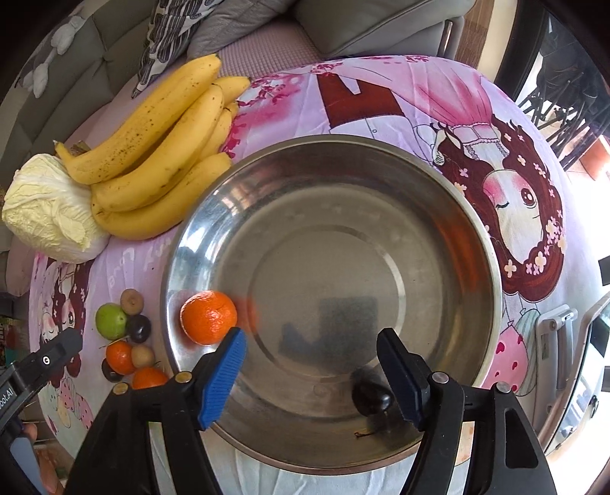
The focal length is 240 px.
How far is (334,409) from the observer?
146mm

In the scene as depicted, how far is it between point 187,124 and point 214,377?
194mm

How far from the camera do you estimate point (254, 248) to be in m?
0.182

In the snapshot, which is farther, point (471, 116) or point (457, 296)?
point (471, 116)

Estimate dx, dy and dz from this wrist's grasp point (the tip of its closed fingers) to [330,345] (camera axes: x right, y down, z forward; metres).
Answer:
(0.014, 0.017, 0.028)

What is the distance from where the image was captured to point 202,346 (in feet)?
0.527

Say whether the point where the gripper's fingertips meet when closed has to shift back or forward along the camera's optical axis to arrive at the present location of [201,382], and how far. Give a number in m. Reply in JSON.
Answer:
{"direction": "back", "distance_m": 0.059}

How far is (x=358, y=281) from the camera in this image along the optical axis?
164 mm

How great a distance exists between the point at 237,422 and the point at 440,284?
177 mm

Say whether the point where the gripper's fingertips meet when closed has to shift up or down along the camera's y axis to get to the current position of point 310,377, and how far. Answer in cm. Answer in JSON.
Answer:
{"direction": "down", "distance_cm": 4.2}

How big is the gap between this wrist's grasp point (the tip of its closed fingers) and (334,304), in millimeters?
40

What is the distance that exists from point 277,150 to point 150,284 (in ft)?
0.572

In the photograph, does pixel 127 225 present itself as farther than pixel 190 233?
Yes

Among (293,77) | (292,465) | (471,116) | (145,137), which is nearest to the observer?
(292,465)

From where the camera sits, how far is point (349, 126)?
19.6cm

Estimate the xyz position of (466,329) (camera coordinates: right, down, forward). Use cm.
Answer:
(10.7, 4.1, 13.0)

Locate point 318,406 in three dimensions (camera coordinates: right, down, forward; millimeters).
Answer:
(7, 100, 148)

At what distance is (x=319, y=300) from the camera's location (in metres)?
0.165

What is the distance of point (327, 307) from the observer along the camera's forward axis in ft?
0.537

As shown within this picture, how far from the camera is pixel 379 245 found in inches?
6.55

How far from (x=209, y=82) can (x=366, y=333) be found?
242 millimetres

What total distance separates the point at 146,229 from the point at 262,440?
216 millimetres

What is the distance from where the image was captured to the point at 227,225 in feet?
0.587

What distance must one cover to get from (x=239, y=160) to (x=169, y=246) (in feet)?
0.362

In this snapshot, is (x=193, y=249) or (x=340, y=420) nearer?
(x=340, y=420)

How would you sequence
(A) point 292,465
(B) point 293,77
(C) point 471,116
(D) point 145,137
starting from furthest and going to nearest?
(B) point 293,77
(C) point 471,116
(D) point 145,137
(A) point 292,465

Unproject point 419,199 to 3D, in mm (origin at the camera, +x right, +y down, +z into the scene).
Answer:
(80, -50, 152)
